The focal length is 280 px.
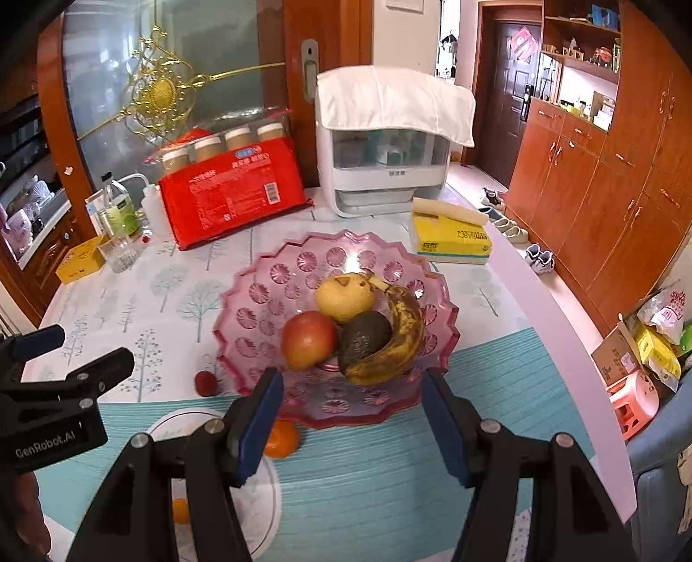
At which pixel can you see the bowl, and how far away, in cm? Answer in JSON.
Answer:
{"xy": [261, 301], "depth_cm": 34.5}

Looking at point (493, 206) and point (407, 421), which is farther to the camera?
point (493, 206)

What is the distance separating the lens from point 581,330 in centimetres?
117.1

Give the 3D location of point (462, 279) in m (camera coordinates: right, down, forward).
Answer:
(0.192, -0.004, 0.422)

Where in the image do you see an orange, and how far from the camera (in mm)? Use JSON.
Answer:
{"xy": [283, 438], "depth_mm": 228}

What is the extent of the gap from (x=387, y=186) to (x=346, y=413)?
409 mm

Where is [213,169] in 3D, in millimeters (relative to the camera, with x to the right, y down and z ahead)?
(-251, -215, 444)

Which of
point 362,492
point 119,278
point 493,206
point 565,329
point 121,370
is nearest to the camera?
point 121,370

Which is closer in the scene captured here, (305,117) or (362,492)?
(362,492)

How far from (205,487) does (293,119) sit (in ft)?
2.18

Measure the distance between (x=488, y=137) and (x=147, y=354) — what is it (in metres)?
3.39

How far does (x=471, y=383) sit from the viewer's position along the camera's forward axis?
29.5 cm

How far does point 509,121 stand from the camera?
209.4 centimetres

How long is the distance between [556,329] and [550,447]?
1.311ft

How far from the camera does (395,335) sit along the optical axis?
0.29m

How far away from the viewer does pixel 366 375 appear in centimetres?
25.1

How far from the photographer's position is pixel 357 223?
53.8 centimetres

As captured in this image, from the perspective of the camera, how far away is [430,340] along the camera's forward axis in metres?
0.29

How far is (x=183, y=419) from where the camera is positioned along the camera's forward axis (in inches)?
10.31
